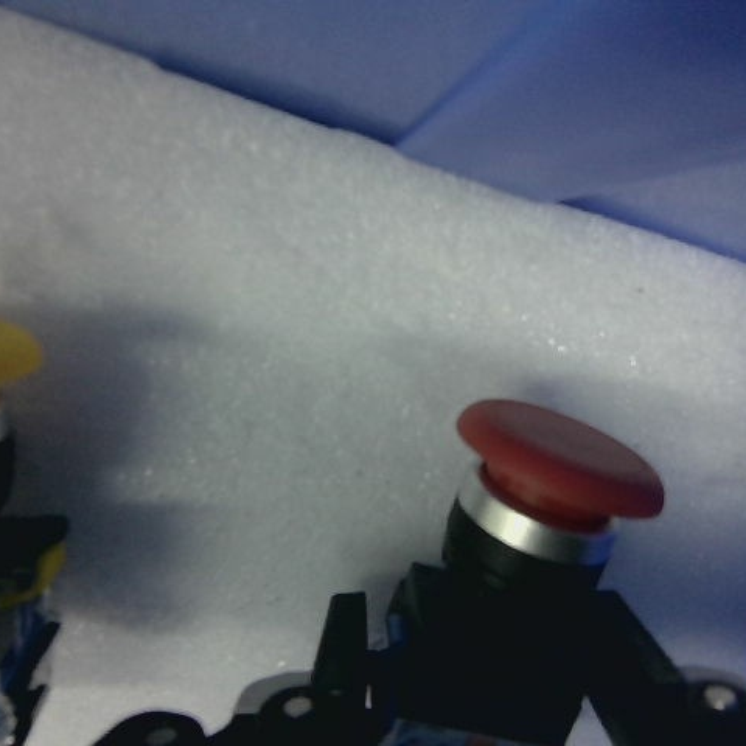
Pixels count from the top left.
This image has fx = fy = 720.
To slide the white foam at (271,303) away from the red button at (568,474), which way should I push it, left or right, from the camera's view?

left

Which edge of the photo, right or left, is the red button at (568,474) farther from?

left

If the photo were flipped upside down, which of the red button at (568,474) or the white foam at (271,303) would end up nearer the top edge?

the red button

